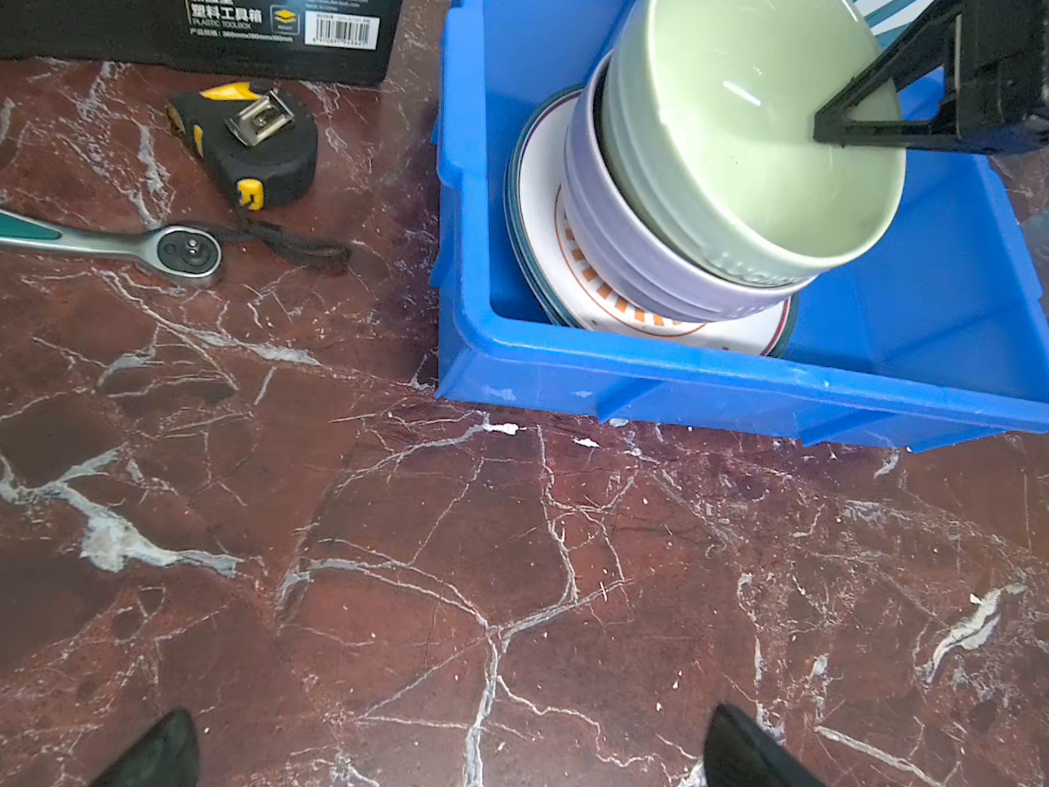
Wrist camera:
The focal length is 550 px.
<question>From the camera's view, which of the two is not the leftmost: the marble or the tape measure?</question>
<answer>The tape measure.</answer>
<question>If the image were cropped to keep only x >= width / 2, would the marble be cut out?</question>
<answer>Yes.</answer>
